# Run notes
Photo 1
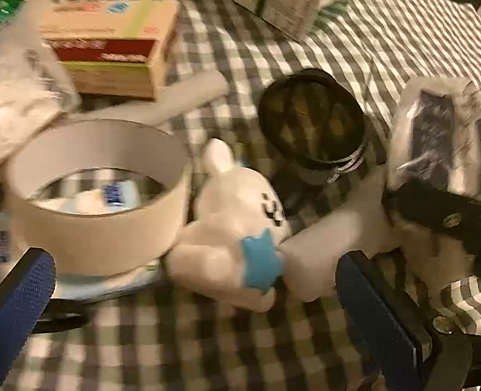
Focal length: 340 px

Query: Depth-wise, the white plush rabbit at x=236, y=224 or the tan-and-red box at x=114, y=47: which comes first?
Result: the white plush rabbit
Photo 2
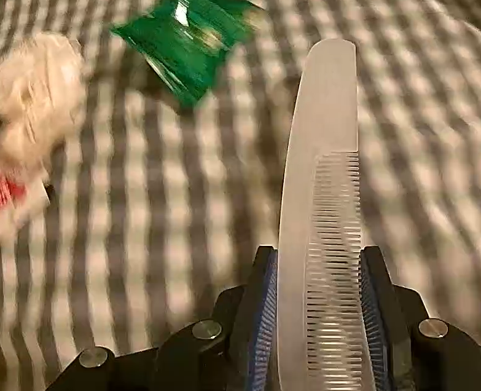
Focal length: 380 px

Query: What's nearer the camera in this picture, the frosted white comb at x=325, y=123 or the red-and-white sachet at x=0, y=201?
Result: the frosted white comb
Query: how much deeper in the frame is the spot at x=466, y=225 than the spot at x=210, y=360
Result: roughly 0.065m
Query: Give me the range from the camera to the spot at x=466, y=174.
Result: roughly 0.149m
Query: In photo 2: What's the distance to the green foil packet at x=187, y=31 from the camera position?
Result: roughly 0.184m
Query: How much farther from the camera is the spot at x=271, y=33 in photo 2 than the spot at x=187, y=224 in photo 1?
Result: 0.045m
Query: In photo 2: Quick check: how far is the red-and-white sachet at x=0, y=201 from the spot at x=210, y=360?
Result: roughly 0.162m
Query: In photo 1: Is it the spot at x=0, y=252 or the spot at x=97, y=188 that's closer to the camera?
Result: the spot at x=0, y=252
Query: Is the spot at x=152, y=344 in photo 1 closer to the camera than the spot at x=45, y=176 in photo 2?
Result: yes
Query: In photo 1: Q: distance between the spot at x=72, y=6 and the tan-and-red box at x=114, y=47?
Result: roughly 0.060m
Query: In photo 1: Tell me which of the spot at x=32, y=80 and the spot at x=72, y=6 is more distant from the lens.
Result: the spot at x=72, y=6
